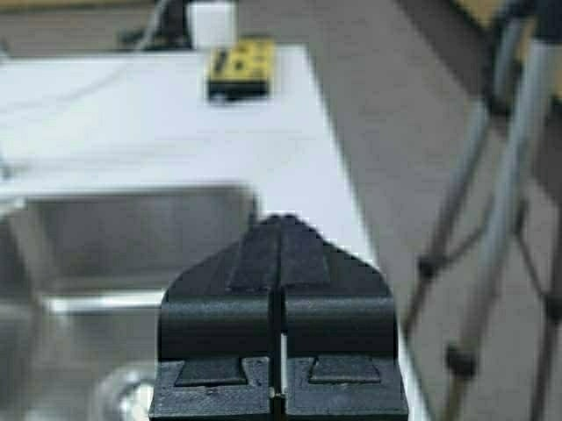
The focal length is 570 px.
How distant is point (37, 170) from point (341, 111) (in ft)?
5.889

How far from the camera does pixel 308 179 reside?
0.797 metres

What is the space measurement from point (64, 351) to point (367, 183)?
1.409m

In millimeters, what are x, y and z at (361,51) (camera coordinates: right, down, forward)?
(289, -774, 2974)

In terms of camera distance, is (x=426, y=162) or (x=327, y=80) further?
(x=327, y=80)

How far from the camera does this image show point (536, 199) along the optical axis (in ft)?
6.293

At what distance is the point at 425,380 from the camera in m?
1.382

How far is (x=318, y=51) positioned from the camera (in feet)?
9.834

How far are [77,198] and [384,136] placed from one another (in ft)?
5.429

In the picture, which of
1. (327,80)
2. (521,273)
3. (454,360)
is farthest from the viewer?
(327,80)

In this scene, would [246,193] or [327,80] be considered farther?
[327,80]

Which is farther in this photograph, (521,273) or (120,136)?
(521,273)

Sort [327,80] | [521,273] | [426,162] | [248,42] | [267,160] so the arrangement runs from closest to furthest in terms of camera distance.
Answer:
1. [267,160]
2. [248,42]
3. [521,273]
4. [426,162]
5. [327,80]

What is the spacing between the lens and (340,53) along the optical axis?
2961mm

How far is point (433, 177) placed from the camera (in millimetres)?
2036

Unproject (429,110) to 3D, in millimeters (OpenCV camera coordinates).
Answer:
(530, -375, 2429)

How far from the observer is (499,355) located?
1409mm

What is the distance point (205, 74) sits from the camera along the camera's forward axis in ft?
3.439

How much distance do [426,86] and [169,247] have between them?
2080 mm

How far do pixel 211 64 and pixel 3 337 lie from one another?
0.553 metres

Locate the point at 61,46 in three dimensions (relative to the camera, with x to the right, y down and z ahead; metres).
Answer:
(-1.375, -0.855, 3.157)

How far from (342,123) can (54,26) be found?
81.79 inches

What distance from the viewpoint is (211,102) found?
96.4 cm
